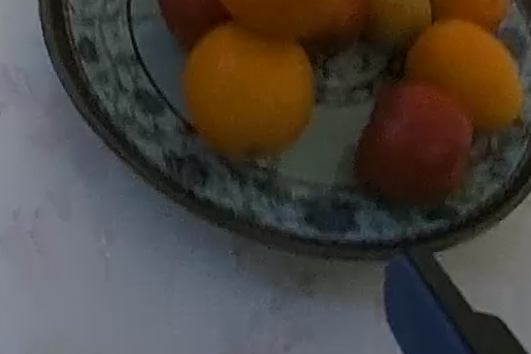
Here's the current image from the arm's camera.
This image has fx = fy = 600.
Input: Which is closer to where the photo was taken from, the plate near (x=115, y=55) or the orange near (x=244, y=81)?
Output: The orange, by the look of it.
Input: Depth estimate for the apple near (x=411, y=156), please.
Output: The depth is 0.140 metres.
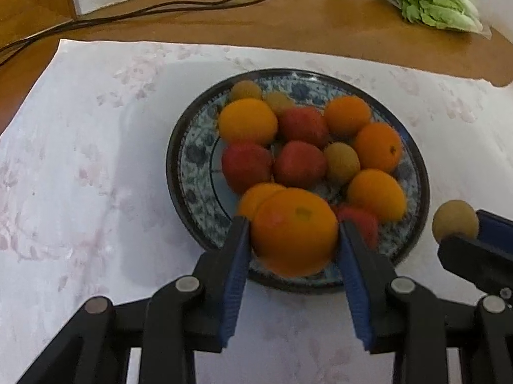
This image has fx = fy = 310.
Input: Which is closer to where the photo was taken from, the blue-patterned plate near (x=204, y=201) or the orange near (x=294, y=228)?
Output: The orange, by the look of it.
